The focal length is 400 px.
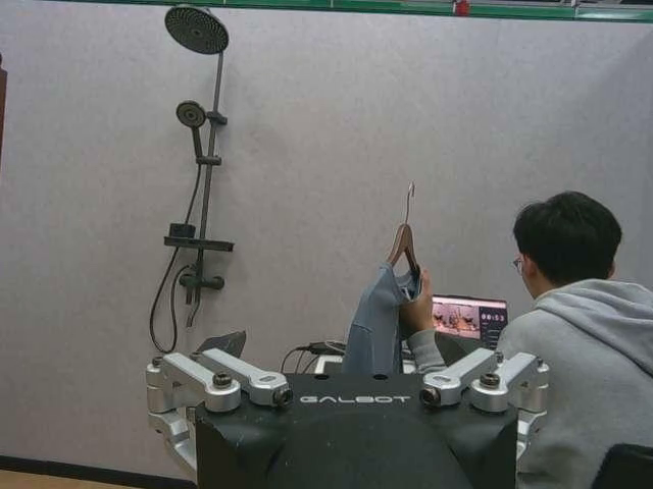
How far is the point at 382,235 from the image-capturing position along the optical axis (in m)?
1.65

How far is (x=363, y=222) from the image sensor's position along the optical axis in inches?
65.20

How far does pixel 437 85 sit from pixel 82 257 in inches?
66.73

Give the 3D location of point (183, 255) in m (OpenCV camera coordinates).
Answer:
(-0.591, 0.033, 1.704)

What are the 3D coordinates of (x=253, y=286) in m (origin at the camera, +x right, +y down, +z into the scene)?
(-0.287, 0.166, 1.687)

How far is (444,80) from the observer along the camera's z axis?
5.379 feet

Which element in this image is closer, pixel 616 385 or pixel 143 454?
pixel 616 385

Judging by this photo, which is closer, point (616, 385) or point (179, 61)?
point (616, 385)

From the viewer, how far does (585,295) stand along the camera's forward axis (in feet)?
2.33

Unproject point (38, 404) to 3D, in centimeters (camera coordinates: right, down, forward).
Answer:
(-125.3, 69.9, 174.8)

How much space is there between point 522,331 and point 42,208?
1947 millimetres

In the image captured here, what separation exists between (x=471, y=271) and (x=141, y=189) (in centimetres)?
144.3

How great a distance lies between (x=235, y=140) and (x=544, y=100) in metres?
1.29

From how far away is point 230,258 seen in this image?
169.8 centimetres

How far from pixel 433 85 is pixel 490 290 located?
34.61 inches

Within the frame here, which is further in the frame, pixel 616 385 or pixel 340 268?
pixel 340 268

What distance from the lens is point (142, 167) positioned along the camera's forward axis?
173.3cm

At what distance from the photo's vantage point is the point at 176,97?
1.72m

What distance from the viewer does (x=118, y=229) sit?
1736mm

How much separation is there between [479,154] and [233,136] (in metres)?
1.03

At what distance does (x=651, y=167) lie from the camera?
157.5cm
